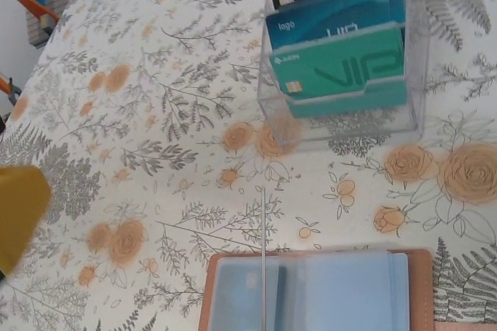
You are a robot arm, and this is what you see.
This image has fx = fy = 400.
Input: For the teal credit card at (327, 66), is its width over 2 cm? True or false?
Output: true
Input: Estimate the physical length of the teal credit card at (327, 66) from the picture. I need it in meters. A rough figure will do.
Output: 0.09
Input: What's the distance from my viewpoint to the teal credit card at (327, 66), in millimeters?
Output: 263
